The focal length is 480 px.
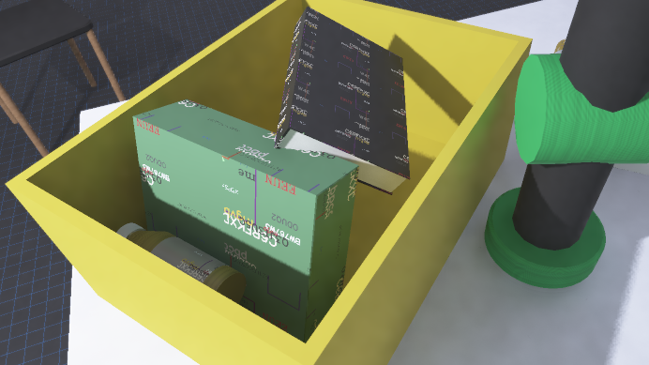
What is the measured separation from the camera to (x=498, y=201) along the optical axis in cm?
51.2

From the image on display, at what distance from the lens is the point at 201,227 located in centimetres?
44.4

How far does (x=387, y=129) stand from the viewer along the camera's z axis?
1.473 ft

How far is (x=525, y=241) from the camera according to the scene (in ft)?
1.549

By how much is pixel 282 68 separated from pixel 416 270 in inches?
13.64

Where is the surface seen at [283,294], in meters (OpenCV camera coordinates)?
(-0.035, 0.096, 0.414)

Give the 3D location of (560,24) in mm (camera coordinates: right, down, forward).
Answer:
(414, -277, 822)

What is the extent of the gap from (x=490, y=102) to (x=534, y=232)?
137 millimetres

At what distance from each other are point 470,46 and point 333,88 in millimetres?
182

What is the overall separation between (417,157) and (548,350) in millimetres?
280

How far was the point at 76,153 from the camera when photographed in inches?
17.01

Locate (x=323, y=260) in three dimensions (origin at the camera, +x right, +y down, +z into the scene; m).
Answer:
(-0.001, 0.064, 0.397)

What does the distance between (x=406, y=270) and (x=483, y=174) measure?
194mm

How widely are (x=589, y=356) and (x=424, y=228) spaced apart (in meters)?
0.207

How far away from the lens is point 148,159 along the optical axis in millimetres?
448

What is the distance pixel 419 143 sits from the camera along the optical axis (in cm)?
63.7

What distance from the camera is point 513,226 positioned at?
48.7 centimetres

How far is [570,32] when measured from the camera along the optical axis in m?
0.334
